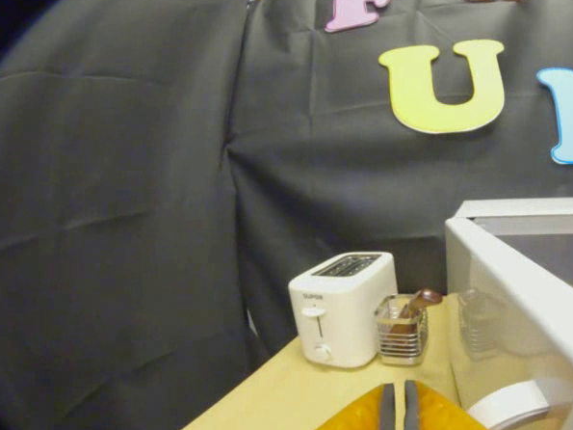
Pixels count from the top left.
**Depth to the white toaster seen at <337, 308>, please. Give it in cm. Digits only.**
44.6

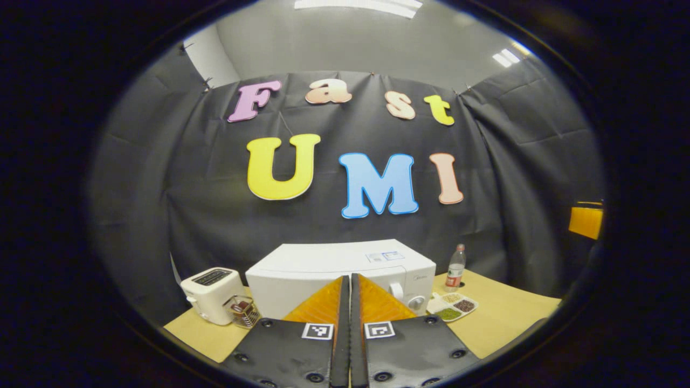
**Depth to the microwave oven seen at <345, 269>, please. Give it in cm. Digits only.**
34.6

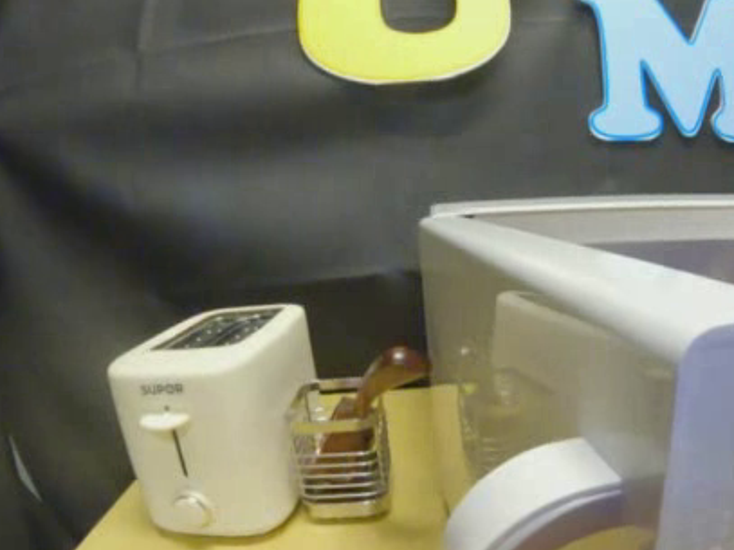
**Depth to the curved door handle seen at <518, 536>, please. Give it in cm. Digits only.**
10.5

